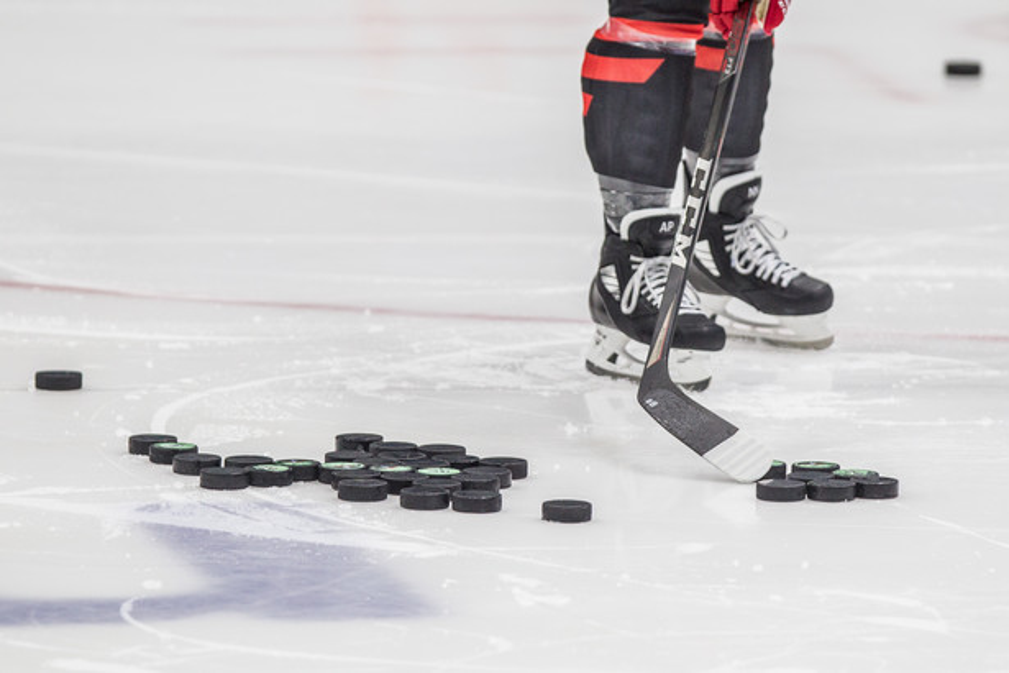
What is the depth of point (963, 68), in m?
14.734
